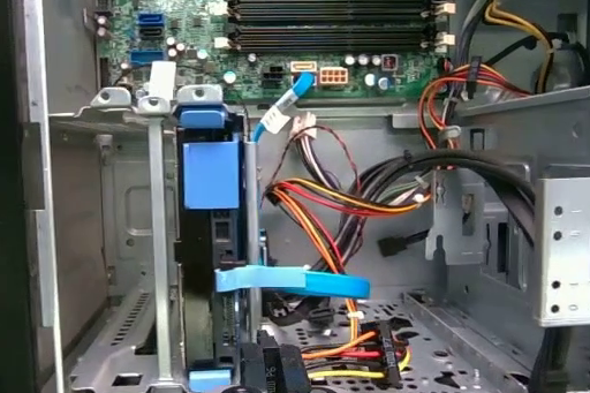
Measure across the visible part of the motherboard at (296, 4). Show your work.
True span ≈ 22.8 cm
Endpoints: (96, 4), (437, 4)
Span in the image = 437 − 96 = 341 px
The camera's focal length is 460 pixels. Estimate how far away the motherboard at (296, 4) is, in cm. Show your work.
Depth = focal length × true span / span in the image = 460 × 22.8 / 341 = 30.8 cm
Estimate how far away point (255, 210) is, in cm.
19.0
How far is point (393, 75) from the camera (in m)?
0.32
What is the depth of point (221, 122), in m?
0.17
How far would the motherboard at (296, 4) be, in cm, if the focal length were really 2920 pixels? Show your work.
Depth = focal length × true span / span in the image = 2920 × 22.8 / 341 = 195.2 cm
